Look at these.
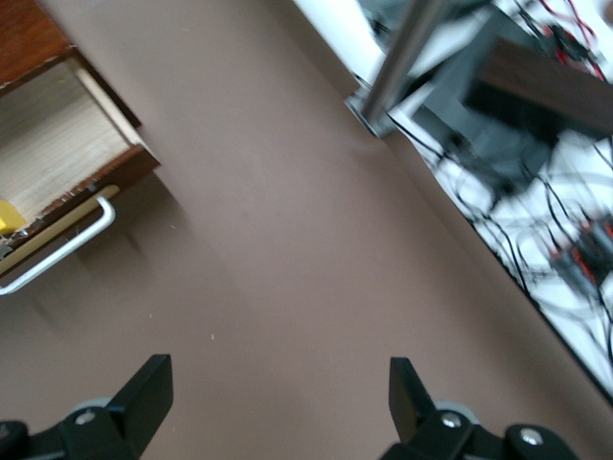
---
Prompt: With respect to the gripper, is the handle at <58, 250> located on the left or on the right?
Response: left

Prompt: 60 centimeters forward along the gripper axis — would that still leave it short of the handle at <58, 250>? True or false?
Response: False.

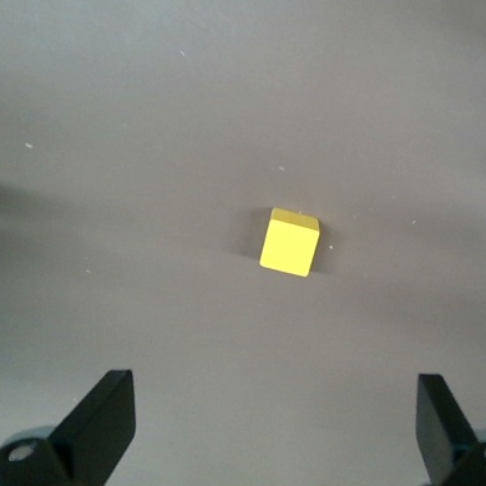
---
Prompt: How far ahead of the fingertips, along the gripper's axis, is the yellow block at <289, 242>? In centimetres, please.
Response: 31.2

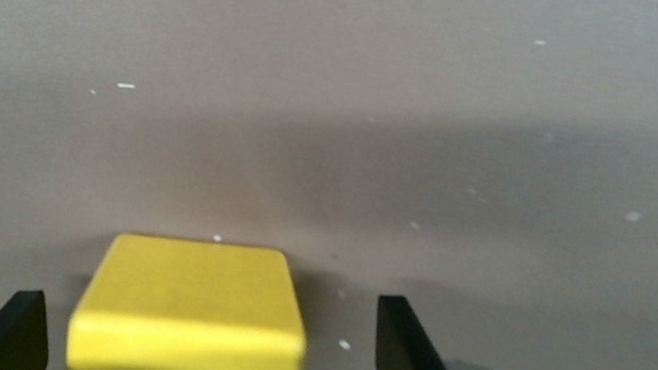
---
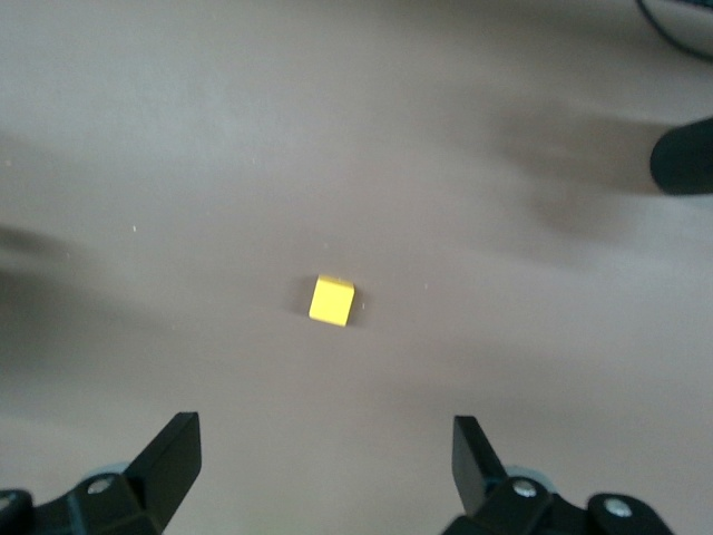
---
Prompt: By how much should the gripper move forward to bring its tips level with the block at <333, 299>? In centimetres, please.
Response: 39.5

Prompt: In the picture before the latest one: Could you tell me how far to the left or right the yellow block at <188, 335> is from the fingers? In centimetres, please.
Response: left: 0.3

